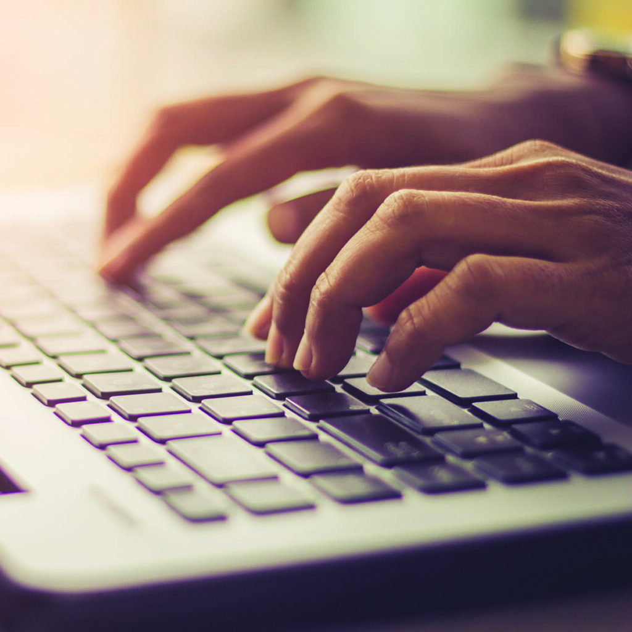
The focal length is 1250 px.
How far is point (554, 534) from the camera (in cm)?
24.0
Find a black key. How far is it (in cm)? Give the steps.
Position in the image: (379, 439)
Endpoints: (321, 421), (442, 459)
Span in the image = √((442 - 321)² + (459 - 421)²) = 127 px
Real span ≈ 2.7 cm
Distance from the camera = focal length × real span / span in the image = 1250 × 2.7 / 127 = 26.6 cm
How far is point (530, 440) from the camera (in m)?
0.272
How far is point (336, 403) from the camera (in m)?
0.290
